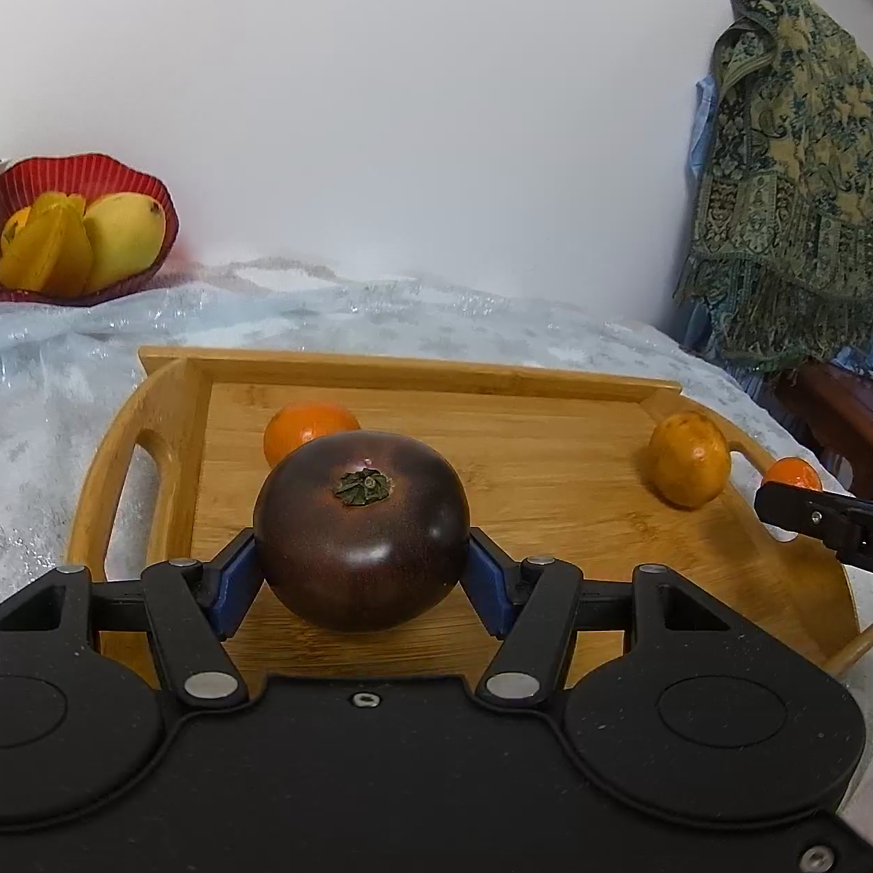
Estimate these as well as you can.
1. To place the red bowl seen at x=89, y=174 at the wooden tray seen at x=545, y=448, would a person move it down or up in the picture?
down
2. Considering only the vertical axis of the image, is the red bowl seen at x=89, y=174 down or up from the dark purple round fruit seen at x=361, y=520?
up
3. To get the wooden tray seen at x=545, y=448 over to the red bowl seen at x=89, y=174, would it have to move closer to the camera or farther from the camera?
farther
4. From this view, does the dark purple round fruit seen at x=361, y=520 appear narrower than 0.036 meters? (Y/N)
N
5. Would the red bowl seen at x=89, y=174 have to shift to the right or to the left to be centred horizontally in the shot?
right
6. To reach the dark purple round fruit seen at x=361, y=520, does the red bowl seen at x=89, y=174 need to go left or right, judging by the image?
right
7. To be at the red bowl seen at x=89, y=174, must the dark purple round fruit seen at x=361, y=520 go farther from the camera or closer to it?
farther
